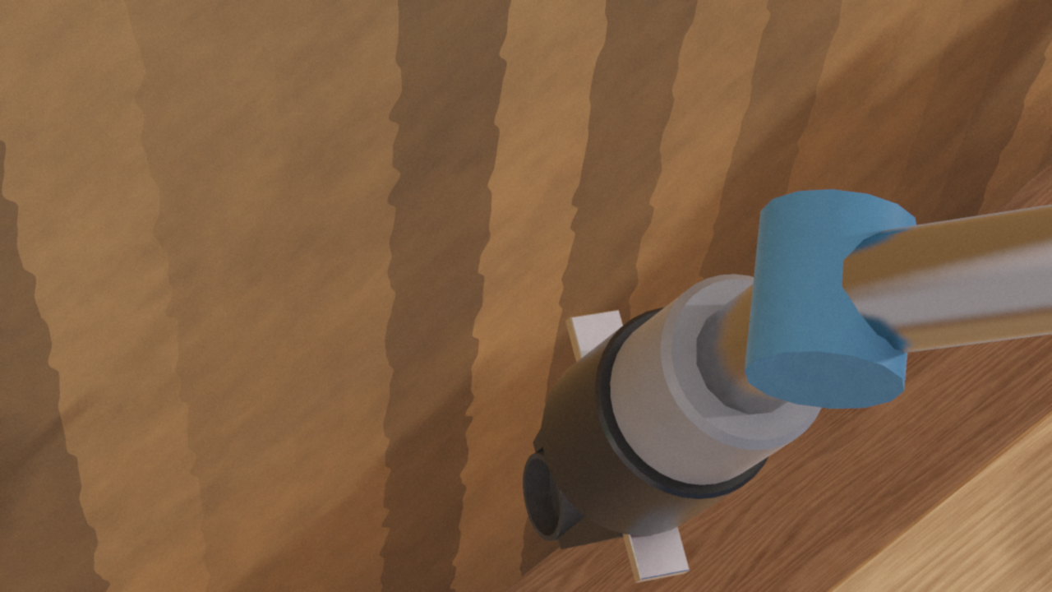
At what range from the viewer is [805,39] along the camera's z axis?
1.742 m

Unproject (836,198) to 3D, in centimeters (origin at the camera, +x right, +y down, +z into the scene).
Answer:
(10.8, -3.4, 120.2)

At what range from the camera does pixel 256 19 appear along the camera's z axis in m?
1.232

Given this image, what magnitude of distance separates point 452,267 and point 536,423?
1.211 ft

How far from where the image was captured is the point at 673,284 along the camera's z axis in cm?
195.5

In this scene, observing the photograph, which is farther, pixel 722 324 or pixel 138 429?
pixel 138 429

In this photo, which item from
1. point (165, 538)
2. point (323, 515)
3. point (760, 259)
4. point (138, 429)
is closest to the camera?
point (760, 259)

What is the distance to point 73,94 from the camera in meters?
1.175

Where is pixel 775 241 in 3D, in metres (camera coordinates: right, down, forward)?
(0.088, -0.019, 1.208)

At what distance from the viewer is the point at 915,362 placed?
2.366 metres

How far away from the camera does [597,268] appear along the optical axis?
1.814m

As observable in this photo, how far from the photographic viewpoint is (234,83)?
4.153 feet

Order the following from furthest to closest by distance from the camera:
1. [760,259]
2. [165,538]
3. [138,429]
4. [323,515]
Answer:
[323,515] → [165,538] → [138,429] → [760,259]

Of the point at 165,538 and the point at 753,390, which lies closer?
the point at 753,390

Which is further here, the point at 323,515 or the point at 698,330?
the point at 323,515

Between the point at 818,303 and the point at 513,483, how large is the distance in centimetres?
89.5

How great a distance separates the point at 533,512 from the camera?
4.784 feet

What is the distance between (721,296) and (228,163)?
199 millimetres

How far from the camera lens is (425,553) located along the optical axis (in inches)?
80.98

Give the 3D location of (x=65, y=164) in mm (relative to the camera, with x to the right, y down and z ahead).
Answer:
(-163, -46, 1217)

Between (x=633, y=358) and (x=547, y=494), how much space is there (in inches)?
7.13

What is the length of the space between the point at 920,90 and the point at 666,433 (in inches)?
29.56

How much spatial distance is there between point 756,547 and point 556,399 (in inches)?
38.48
